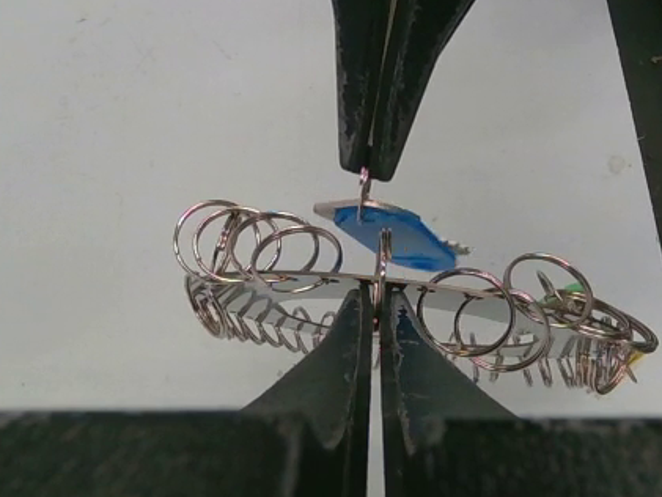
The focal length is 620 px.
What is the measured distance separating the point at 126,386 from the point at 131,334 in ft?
0.125

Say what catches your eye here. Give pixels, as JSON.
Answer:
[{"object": "blue-tagged key", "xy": [403, 238]}, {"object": "keyring", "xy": [280, 280]}]

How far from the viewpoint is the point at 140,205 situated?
50.9 centimetres

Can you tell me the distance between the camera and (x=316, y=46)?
491 millimetres

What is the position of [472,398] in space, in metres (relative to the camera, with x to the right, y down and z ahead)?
(0.020, 0.021, 0.084)

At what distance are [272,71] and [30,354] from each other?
0.965 feet

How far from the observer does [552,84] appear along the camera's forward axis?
0.404 metres

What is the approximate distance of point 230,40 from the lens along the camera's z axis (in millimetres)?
529

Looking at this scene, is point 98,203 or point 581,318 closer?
point 581,318

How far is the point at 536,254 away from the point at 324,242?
0.145m

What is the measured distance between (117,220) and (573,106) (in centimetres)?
36.2

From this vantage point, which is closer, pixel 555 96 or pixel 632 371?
pixel 632 371

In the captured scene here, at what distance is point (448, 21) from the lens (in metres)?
0.110

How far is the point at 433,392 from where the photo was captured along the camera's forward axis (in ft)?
0.281

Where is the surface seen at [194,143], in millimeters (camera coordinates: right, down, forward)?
(-110, -85, 508)

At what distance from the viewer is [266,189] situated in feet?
1.531

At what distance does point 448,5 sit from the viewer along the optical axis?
0.353 feet

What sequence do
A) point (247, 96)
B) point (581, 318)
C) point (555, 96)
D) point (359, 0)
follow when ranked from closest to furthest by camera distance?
point (359, 0) < point (581, 318) < point (555, 96) < point (247, 96)
